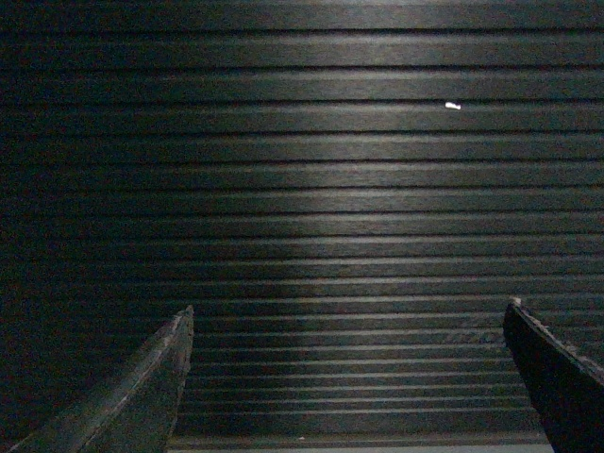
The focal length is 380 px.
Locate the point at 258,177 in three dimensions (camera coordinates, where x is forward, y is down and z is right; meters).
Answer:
(0.292, -0.043, -0.039)

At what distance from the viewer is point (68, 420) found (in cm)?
6.5

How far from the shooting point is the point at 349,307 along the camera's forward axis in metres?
0.365

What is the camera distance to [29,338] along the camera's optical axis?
0.367 metres

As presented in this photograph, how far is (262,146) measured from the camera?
280 mm

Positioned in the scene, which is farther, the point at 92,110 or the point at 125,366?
the point at 92,110

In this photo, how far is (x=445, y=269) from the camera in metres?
0.342

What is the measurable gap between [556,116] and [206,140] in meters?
0.253

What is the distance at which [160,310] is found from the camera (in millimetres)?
352

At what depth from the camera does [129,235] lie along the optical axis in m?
0.313

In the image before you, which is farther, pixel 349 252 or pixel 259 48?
pixel 349 252

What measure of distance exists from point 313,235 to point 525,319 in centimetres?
23.8

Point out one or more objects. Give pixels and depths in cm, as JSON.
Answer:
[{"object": "panel", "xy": [330, 189], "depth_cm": 29.9}]

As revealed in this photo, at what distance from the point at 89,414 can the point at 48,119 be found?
0.889 feet

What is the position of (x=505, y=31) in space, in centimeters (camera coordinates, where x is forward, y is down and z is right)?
(24.4, -13.1, 12.7)

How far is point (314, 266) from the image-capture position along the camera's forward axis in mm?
339

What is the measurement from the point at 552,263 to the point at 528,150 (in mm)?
117

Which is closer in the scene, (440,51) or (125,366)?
(125,366)
